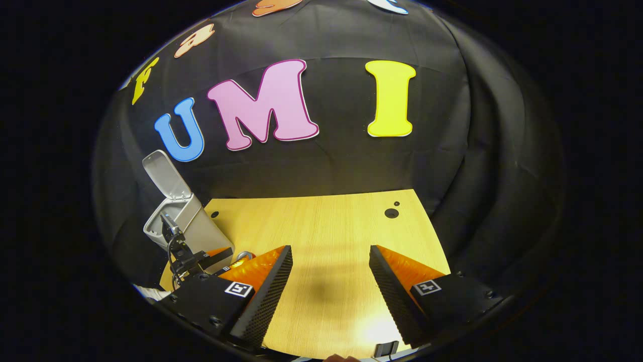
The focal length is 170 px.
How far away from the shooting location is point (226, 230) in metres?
0.620

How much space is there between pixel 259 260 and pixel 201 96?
647 millimetres

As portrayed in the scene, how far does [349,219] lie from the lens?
23.36 inches

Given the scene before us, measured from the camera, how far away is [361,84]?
1.209 ft

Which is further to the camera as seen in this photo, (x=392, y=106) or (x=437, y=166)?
(x=437, y=166)

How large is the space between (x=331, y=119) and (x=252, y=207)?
1.925 ft

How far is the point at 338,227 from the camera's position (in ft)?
1.874

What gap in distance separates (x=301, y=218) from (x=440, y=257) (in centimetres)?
54.9

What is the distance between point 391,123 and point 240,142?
537 mm

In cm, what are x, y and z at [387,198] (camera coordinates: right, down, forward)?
(28.0, 6.6, 65.3)

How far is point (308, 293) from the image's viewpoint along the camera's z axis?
36.1cm

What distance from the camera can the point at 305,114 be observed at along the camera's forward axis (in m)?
0.450

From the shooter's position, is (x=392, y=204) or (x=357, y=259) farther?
(x=392, y=204)

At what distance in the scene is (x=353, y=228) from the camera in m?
0.557

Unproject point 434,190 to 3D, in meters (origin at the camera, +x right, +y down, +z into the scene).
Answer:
(0.541, 0.028, 0.646)

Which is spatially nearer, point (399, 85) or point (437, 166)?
point (399, 85)

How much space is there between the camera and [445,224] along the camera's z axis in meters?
0.599

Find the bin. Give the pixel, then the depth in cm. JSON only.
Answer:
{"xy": [193, 228], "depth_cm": 34.3}
